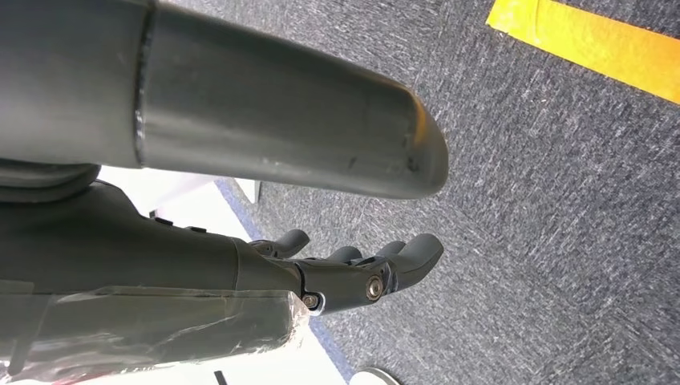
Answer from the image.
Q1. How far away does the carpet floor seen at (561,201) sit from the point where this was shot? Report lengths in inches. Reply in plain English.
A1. From the lens, the carpet floor seen at (561,201) is about 20.2 in away.

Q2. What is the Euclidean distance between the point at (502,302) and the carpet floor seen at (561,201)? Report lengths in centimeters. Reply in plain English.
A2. The estimated distance from the carpet floor seen at (561,201) to the point at (502,302) is 22.5 cm.

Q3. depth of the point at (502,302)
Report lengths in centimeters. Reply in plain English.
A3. Relative to the camera, the point at (502,302) sits at a depth of 63.3 cm.

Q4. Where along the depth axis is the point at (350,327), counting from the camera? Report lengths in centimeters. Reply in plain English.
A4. Relative to the camera, the point at (350,327) sits at a depth of 105.6 cm.

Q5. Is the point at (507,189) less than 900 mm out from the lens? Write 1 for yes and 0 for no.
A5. 1

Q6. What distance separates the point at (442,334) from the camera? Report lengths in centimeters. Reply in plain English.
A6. Along the camera's viewing axis, the point at (442,334) is 76.9 cm out.

